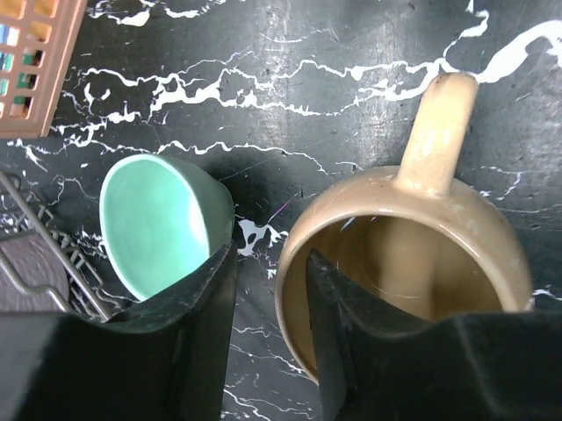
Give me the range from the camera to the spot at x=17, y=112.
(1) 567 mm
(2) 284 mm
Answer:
2
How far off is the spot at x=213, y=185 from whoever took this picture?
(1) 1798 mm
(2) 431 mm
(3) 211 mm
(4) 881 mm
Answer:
3
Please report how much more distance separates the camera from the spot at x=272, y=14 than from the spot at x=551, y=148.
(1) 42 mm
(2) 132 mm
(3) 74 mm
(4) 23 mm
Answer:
1
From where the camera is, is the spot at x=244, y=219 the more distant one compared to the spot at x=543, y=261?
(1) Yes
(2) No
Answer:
1
